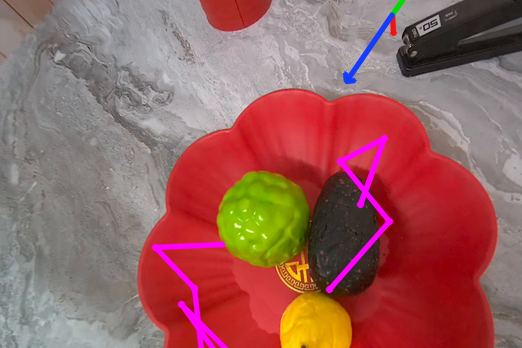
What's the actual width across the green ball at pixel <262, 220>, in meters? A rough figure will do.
0.07 m
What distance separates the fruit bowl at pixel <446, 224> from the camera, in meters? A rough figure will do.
0.21 m
